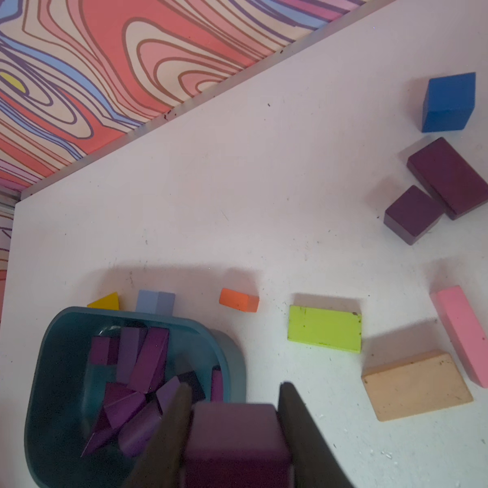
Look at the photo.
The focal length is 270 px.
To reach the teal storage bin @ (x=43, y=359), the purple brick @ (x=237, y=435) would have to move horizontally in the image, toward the left.
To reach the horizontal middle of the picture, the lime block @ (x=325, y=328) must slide left.
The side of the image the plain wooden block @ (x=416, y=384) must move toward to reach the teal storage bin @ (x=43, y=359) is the left.
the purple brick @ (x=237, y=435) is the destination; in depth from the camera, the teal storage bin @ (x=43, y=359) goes closer
